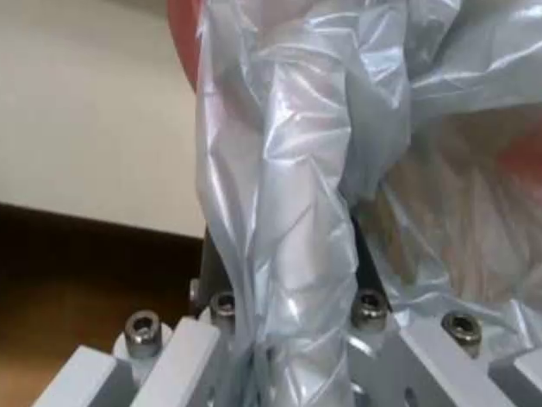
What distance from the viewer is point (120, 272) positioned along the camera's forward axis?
602 millimetres

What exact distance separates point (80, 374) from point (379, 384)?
0.208ft

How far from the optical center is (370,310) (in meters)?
0.103

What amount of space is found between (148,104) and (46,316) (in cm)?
32.6

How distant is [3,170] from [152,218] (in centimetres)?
10.7

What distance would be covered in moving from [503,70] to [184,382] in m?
0.103

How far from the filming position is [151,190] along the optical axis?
0.315m

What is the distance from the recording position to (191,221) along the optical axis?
0.336 m

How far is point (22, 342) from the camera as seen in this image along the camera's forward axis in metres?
0.466

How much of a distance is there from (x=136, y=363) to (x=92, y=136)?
0.224 meters

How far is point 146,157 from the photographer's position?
304 millimetres

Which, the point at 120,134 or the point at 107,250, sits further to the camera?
the point at 107,250

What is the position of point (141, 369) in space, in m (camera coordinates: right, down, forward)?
(-0.029, 0.028, 0.092)

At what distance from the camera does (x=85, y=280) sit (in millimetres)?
567

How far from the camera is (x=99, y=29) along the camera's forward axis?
26.1 centimetres

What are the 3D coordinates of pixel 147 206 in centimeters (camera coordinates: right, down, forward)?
(-9.5, 0.2, 32.0)

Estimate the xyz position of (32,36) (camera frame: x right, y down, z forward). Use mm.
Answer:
(-149, -78, 251)

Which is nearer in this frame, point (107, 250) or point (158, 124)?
point (158, 124)

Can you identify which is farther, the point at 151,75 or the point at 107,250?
the point at 107,250

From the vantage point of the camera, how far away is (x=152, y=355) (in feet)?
0.310
